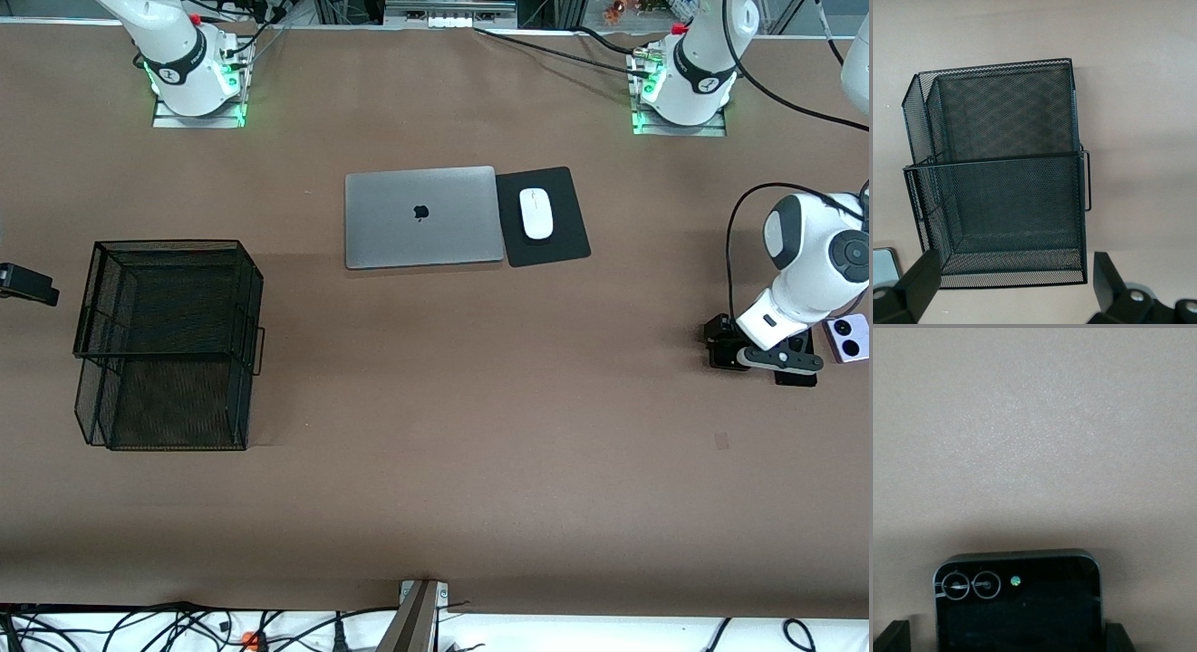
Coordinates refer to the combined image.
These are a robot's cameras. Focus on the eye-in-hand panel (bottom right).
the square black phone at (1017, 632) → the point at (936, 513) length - 2.6 inches
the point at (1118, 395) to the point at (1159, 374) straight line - 0.8 inches
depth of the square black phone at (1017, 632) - 5.2 inches
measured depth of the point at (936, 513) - 6.0 inches
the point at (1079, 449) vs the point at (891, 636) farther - The point at (1079, 449)
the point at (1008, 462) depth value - 6.0 inches
